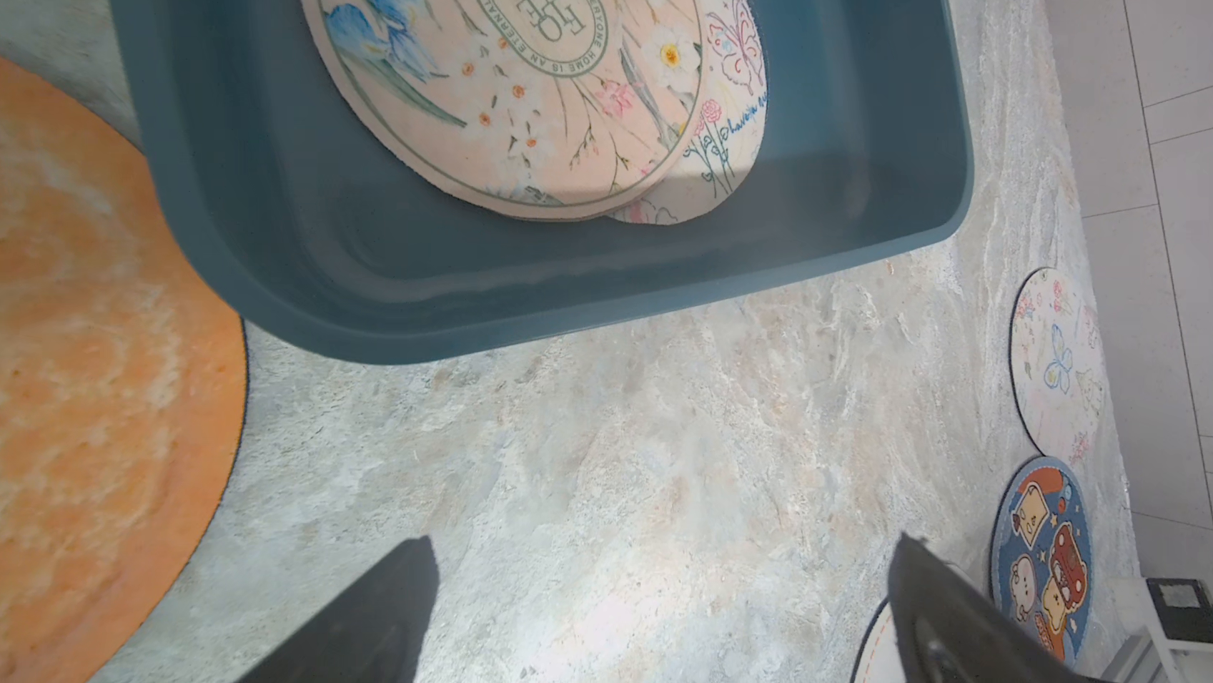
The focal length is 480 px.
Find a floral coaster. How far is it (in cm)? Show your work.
Position in the image: (517, 26)
Endpoints: (309, 25), (705, 25)
Size in pixels = 705 - 309 = 396 px
Actual size ≈ 17.5 cm
Distance from the camera = focal length · actual size / size in pixels = 480 · 17.5 / 396 = 21.2 cm
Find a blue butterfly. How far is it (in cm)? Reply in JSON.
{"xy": [1053, 365], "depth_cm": 44.9}
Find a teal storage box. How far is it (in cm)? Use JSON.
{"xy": [951, 53], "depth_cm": 27.1}
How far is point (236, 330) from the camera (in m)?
0.162
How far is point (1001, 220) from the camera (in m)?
0.426
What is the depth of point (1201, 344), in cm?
49.0
